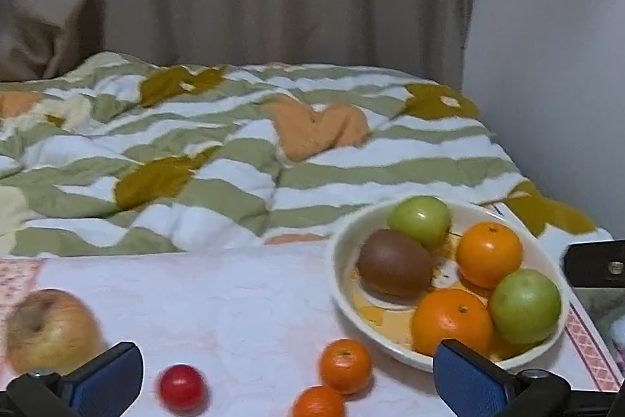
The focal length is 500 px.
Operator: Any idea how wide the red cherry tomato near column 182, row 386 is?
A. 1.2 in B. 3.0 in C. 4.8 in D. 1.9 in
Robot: A
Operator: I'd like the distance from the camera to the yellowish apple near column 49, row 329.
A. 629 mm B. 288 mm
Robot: B
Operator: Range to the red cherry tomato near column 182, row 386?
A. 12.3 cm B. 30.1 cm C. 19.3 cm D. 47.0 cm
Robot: B
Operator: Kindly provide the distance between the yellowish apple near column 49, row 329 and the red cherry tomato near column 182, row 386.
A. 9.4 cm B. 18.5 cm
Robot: A
